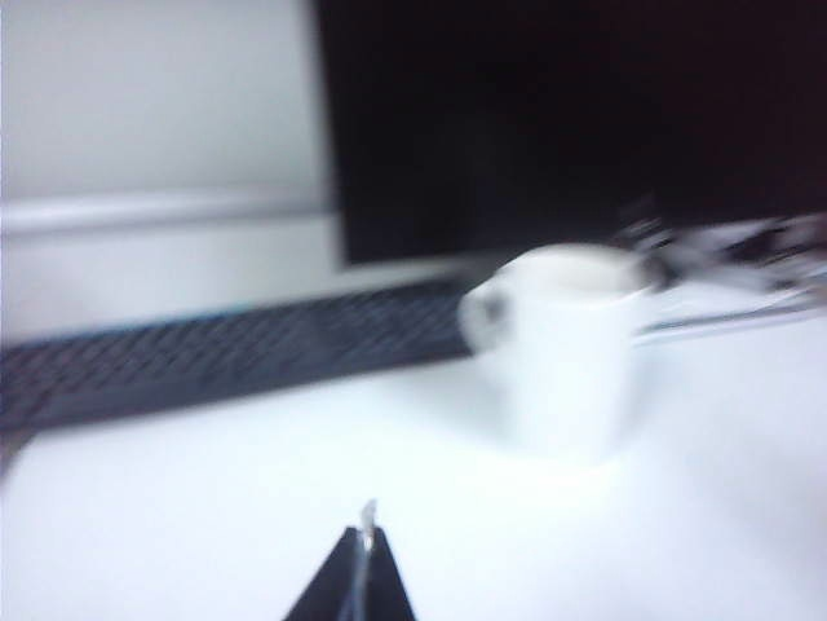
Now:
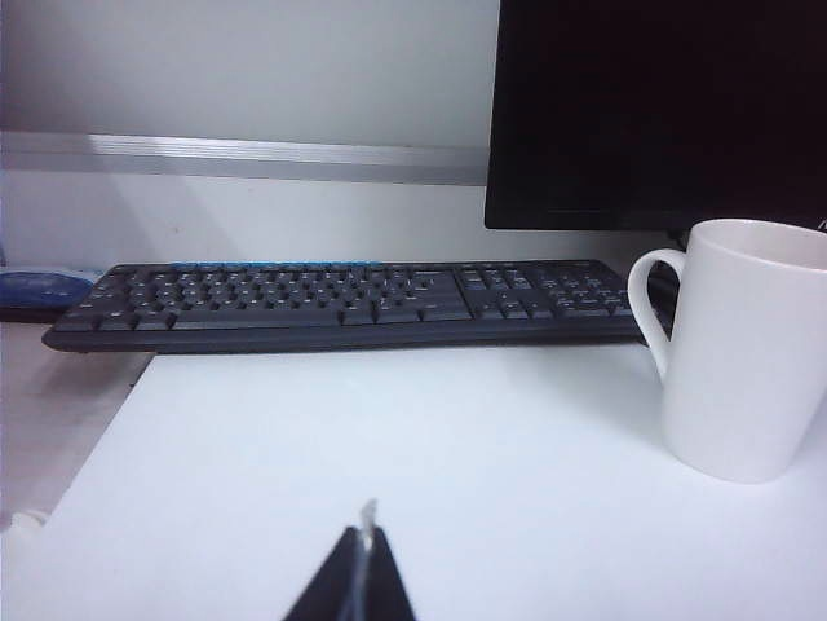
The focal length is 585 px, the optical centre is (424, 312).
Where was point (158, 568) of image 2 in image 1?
out of view
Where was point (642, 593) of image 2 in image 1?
[494, 591]
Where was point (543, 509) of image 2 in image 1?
[411, 531]
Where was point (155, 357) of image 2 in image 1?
[24, 443]
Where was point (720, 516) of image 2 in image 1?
[559, 507]
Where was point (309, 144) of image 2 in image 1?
[162, 191]
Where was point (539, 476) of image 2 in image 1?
[408, 500]
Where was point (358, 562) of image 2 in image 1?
on the gripper
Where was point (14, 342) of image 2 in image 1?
out of view
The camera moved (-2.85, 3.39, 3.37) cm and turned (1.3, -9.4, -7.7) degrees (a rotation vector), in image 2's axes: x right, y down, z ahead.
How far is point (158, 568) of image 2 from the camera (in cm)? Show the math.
Same point in image 1: out of view, so can't triangulate
Depth by eye ≈ 24.1 cm
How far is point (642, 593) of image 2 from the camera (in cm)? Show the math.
Same point in image 1: (494, 591)
Lens distortion: small
Corrected for the turn = (494, 591) rotated by (-1.3, 9.4, 7.7) degrees = (554, 630)
Disparity in x = 554 − 642 = -88 px
Pixels from centre = 554 − 424 = 130 px
Depth = (focal length × move right − pixels from centre × move ahead) ÷ disparity = (585 × (-2.85) − 130 × 3.37) ÷ (-88) = (-1667.25 − 438.1) ÷ (-88) = -2105.35 ÷ (-88) = 23.9 cm
